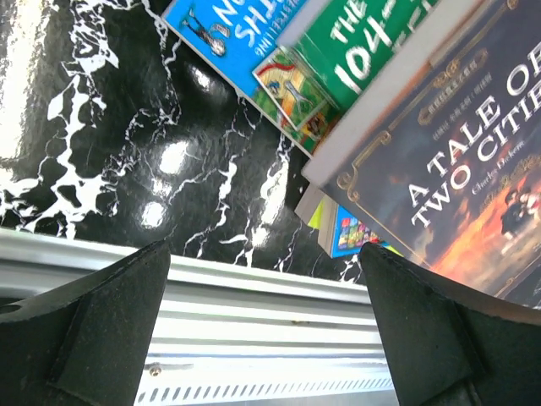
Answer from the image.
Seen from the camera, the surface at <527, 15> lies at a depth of 0.14 metres.
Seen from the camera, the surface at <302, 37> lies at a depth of 0.14 metres.
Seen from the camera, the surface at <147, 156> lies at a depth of 0.22 metres.
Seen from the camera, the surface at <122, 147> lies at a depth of 0.21 metres.
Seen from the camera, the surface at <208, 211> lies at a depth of 0.25 metres.
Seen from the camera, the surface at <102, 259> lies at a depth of 0.24 metres.
